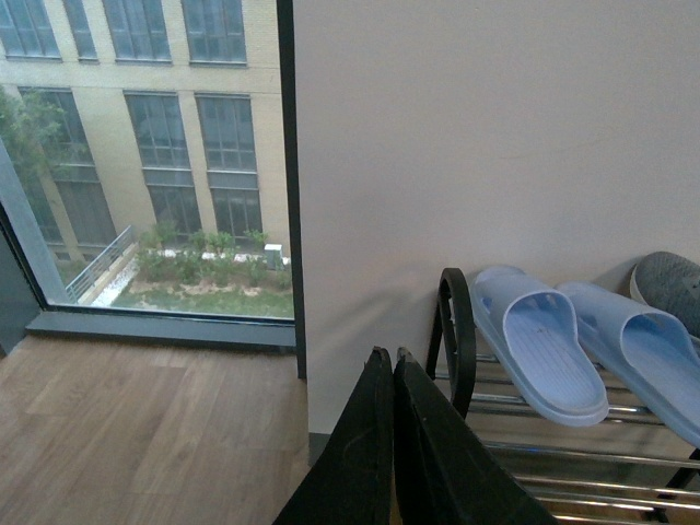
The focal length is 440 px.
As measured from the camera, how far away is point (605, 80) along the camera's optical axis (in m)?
0.462

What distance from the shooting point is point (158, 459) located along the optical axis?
2.920 feet

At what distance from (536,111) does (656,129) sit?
5.50 inches

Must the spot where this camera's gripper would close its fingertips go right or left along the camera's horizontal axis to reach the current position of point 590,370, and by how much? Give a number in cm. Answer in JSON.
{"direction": "right", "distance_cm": 23.2}

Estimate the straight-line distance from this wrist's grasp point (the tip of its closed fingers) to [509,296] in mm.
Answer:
419

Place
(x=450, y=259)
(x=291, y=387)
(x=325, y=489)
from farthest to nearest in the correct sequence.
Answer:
(x=291, y=387) > (x=450, y=259) > (x=325, y=489)

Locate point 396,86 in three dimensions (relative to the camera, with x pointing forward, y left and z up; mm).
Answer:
(472, -51, 197)

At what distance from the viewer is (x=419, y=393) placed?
80mm

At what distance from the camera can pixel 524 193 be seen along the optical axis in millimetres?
535

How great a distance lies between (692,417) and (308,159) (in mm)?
461

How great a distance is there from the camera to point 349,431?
70mm

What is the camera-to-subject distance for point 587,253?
22.73 inches

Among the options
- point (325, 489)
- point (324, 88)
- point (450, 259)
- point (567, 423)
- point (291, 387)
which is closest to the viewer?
point (325, 489)

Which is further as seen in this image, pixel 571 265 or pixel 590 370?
pixel 571 265

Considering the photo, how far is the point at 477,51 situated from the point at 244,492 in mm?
827

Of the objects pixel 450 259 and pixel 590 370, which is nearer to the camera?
pixel 590 370

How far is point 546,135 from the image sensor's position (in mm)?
497

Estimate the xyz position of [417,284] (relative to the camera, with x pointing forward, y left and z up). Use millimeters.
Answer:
(603, -94, -22)

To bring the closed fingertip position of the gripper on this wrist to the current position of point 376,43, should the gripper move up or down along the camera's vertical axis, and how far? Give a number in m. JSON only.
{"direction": "up", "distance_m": 0.254}

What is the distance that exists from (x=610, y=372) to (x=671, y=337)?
0.074m

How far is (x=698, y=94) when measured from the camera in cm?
46.5

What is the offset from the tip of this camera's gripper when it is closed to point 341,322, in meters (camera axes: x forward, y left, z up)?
(0.540, 0.020, -0.057)

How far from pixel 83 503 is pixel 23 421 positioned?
11.79 inches

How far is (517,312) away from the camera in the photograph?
50.9cm

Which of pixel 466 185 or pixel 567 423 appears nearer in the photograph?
pixel 567 423

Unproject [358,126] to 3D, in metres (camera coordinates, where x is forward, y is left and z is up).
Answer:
(0.496, -0.010, 0.162)

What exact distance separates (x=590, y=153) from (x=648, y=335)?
217 millimetres
